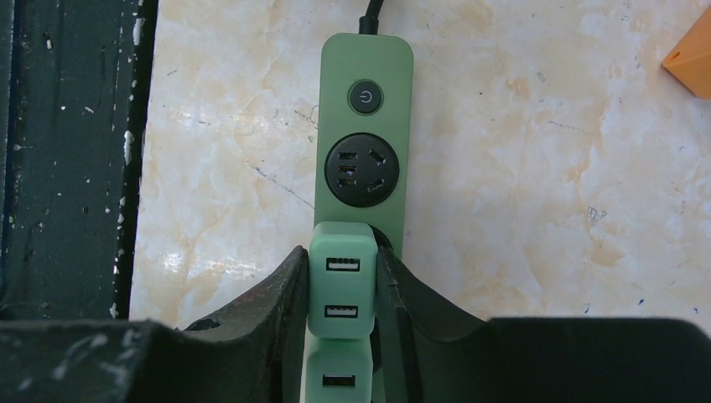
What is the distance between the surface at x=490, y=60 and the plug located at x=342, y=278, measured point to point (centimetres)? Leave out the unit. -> 15.5
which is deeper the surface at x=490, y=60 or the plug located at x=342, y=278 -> surface at x=490, y=60
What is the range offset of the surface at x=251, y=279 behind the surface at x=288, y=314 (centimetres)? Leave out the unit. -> 13.1
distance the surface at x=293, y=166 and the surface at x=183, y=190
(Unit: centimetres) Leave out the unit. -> 6.5
